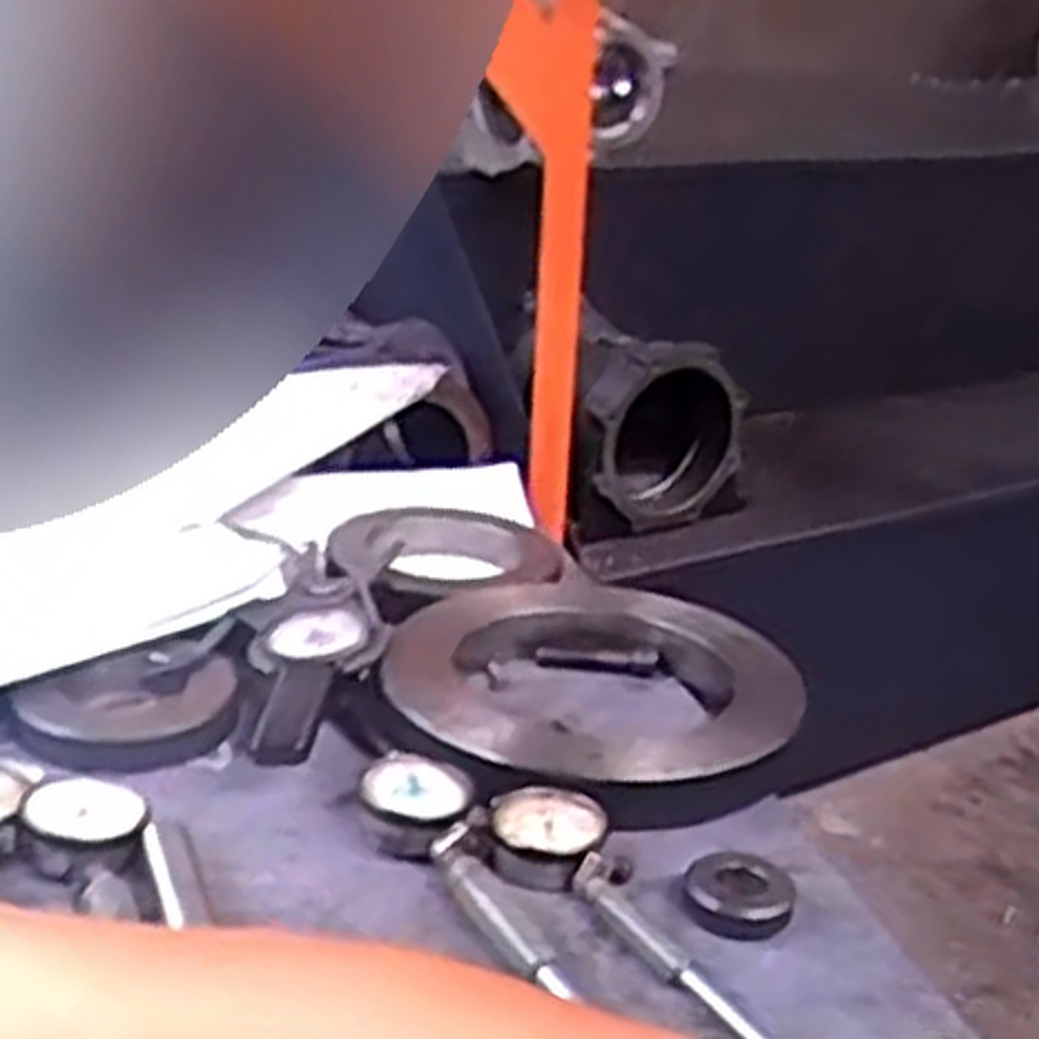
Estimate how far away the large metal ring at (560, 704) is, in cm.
85.4
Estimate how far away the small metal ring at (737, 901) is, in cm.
70.9
